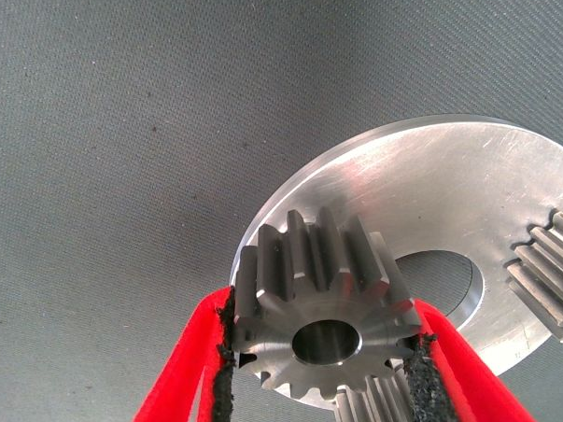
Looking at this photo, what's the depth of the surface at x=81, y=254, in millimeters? The surface at x=81, y=254 sits about 114 millimeters away.
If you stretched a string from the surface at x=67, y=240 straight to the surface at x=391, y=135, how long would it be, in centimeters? I'd say 10.1 centimeters.
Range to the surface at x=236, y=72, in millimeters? It's 92 millimeters away.
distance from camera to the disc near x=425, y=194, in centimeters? The camera is 10.6 centimeters from the disc near x=425, y=194.
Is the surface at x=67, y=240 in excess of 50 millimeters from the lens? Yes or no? yes
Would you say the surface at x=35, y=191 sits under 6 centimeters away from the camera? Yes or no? no
